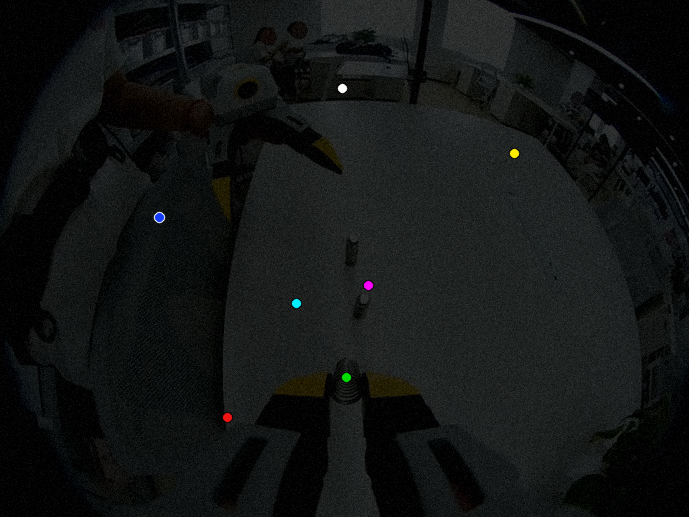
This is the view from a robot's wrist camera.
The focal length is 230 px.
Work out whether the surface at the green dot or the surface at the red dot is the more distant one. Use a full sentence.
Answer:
When the surface at the green dot and the surface at the red dot are compared by camera distance, the farther is the surface at the red dot.
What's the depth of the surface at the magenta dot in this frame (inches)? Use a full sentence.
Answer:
Looking through the camera, the surface at the magenta dot is about 12.2 in away.
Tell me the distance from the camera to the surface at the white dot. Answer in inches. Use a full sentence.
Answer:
Relative to the camera, the surface at the white dot sits at a depth of 90.4 in.
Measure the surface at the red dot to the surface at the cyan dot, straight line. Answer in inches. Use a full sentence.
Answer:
Going straight from the surface at the red dot to the surface at the cyan dot covers 7.3 in.
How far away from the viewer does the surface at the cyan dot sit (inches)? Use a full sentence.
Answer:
Seen from the camera, the surface at the cyan dot lies at a depth of 11.6 in.
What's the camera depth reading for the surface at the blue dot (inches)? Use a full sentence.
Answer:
The distance from the camera to the surface at the blue dot is 9.4 in.
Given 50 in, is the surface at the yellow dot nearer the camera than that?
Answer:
Yes
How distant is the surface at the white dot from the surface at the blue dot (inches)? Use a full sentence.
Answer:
The surface at the blue dot and the surface at the white dot sit about 120.5 in from each other.
